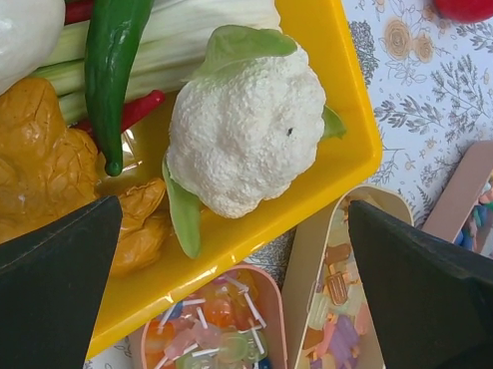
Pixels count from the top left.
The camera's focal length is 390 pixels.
How close are the fingertips to the cauliflower seen at 247,128, distance-wise?
A. 3 in
B. 12 in
C. 6 in
A
